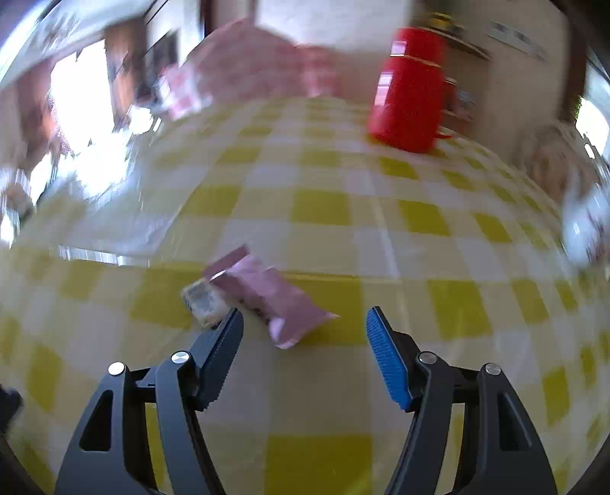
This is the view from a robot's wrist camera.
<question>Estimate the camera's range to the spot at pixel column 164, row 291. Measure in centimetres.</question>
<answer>About 14.5 cm</answer>
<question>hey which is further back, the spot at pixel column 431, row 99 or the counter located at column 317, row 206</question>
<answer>The spot at pixel column 431, row 99</answer>
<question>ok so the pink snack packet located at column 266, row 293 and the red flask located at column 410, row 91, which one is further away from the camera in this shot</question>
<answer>The red flask</answer>
